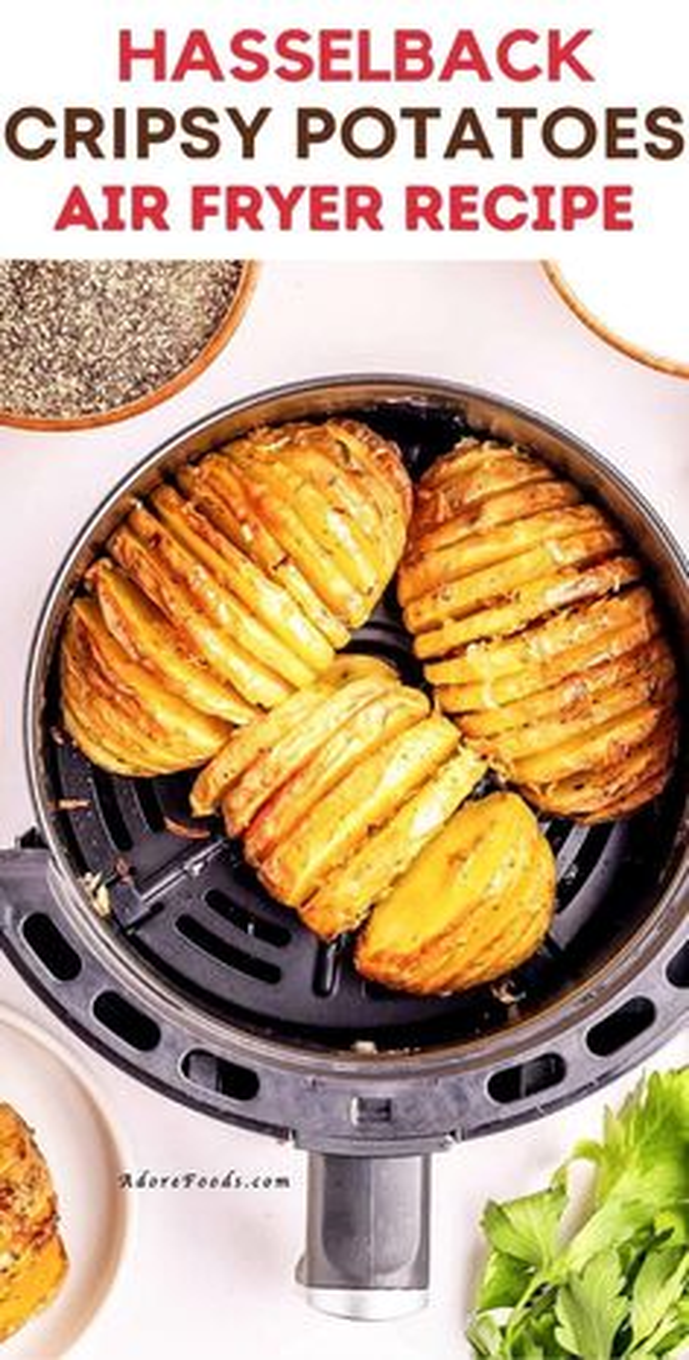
What depth would a depth sensor at the camera report for the basket handle @ 366,1235 (cm)?

95.4

Tell me the distance between the basket handle @ 366,1235 and the crispy potato @ 535,628. Measure in cm.

18.2

So how far away from us is the crispy potato @ 535,628 in this picture (cm)?

96.7

Where along the depth axis is the point at 462,763, counting from the camera (cm)?

97.3

Is the point at 147,792 less than 200 centimetres from the camera? Yes or no?

Yes.

Estimate the camera's range to the point at 681,804. Measure in cm.

98.5

Tell me the distance between the point at 681,804 and the point at 147,792. Measure in cm.

16.1

